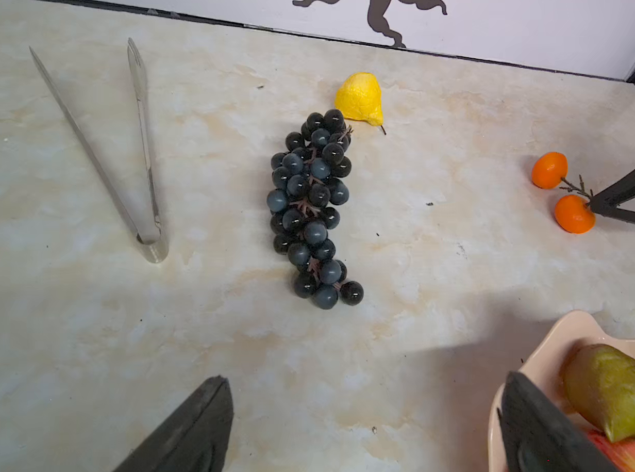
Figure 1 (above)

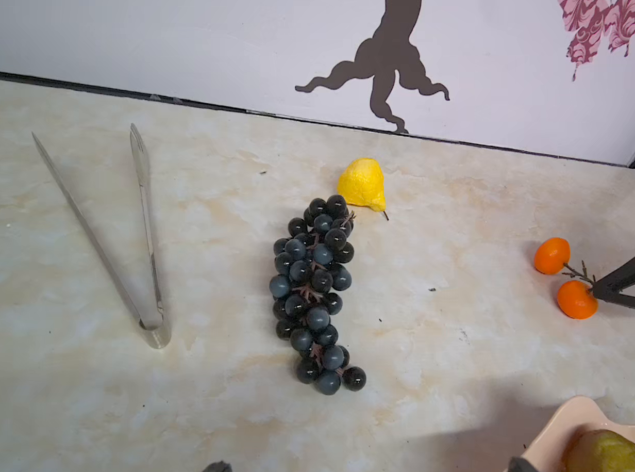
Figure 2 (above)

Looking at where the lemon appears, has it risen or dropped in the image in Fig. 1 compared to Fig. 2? Risen
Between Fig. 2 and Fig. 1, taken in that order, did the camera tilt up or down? Down
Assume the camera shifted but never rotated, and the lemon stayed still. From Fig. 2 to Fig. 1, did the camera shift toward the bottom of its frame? Yes
